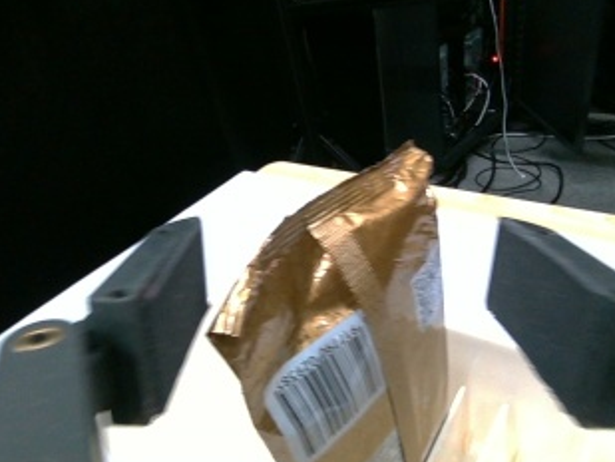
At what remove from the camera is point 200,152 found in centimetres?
141.8

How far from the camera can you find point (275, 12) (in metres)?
1.358

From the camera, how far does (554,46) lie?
1.447 meters

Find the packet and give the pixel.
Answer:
(357, 319)

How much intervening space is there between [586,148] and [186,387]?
185.5cm

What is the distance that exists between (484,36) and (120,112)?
4.689 ft

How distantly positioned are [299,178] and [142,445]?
36.7 centimetres

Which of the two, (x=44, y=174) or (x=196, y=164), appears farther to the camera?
(x=196, y=164)

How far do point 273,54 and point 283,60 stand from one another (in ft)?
0.233

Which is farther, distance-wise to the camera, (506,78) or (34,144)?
(506,78)

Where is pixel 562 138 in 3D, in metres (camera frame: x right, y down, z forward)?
(0.898, -0.327, 1.510)

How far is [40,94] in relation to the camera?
1050 millimetres

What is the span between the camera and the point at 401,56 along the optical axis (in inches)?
57.58

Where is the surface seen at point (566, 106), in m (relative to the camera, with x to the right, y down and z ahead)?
(0.869, -0.418, 1.437)

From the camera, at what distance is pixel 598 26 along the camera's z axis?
119.5 cm

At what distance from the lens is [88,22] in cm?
108.8

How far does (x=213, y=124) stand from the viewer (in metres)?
1.428
